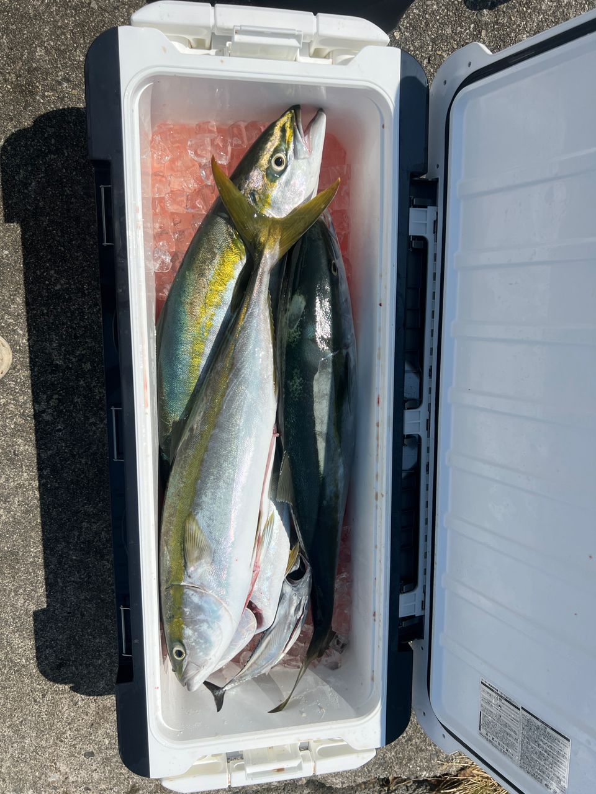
Q: How much distance separates the camera from the fish at [223, 456], in m? Leave out the unit.
A: 0.813
Q: Can you estimate how long the cooler latch at [269, 765] is, in m? Leave out the unit.
A: 0.300
